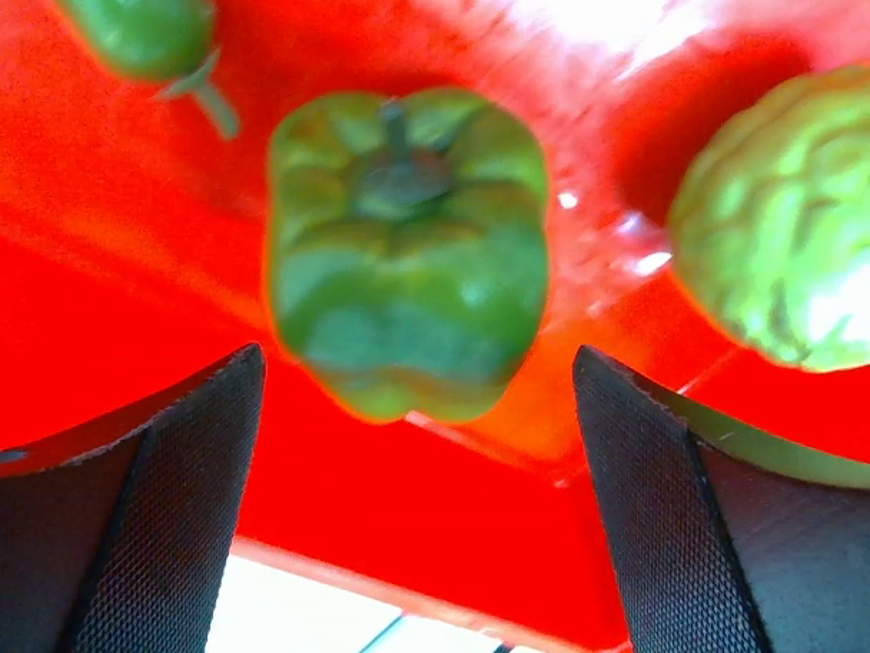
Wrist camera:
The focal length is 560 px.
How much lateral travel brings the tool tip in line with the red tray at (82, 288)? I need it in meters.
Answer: 0.111 metres to the left
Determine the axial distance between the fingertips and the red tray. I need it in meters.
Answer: 0.041 metres
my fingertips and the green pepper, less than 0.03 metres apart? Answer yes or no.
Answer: No
